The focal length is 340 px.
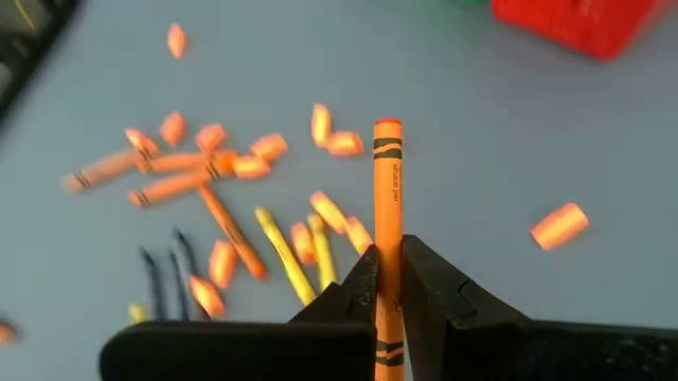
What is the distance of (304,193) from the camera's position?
0.232 m

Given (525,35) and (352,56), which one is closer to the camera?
(525,35)

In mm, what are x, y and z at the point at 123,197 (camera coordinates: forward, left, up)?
(275, 177, -3)

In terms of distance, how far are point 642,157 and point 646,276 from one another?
68 mm

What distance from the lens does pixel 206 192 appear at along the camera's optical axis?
248 millimetres

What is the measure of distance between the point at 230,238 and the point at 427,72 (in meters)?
0.184

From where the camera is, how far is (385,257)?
0.309ft

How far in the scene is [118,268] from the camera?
0.243 metres

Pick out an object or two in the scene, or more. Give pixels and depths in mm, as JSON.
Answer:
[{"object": "scattered crayons", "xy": [229, 228], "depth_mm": 228}]

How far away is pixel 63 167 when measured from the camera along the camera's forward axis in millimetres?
313

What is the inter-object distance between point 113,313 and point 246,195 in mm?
117

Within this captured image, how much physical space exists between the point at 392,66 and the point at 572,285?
190mm

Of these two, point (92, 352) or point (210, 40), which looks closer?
point (92, 352)

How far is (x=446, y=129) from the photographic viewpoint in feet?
0.745

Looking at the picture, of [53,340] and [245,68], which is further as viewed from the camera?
[245,68]

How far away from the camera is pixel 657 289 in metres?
0.158

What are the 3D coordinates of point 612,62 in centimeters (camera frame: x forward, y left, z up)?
(21.8, -17.4, 8.4)

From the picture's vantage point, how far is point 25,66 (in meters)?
0.403
